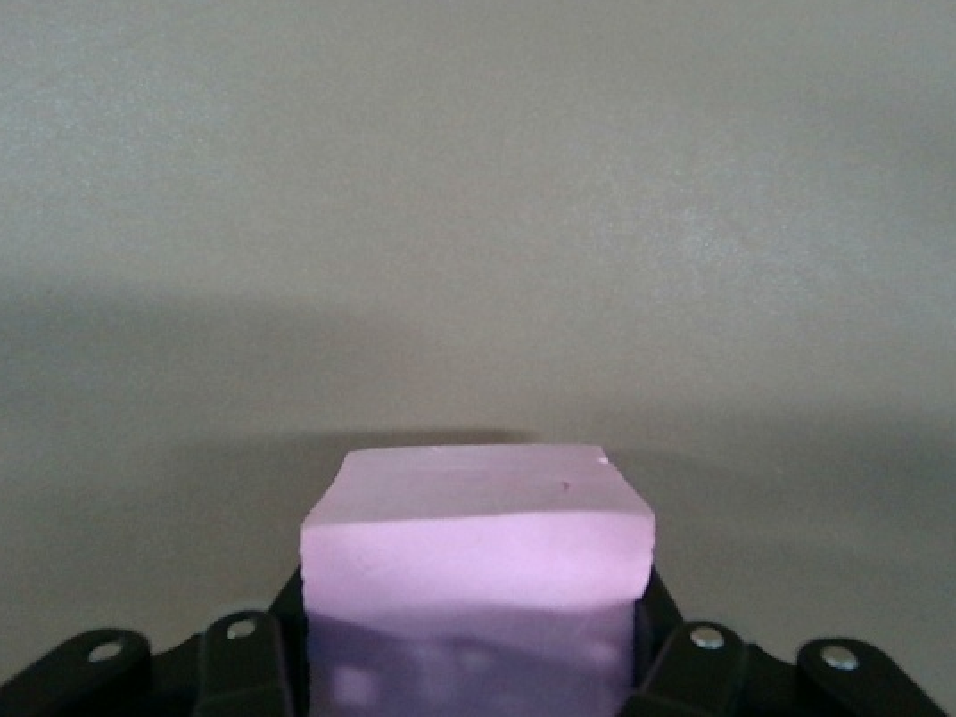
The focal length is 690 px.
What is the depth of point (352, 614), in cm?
11.8
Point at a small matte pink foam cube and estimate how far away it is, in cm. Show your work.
Pixel: (475, 575)
Endpoints: (304, 595), (637, 595)
Apparent size = 637 - 304 = 333 px
True size ~ 5.9 cm
Depth = focal length * true size / apparent size = 690 * 5.9 / 333 = 12.2 cm
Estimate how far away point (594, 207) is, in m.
0.212
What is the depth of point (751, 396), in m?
0.222
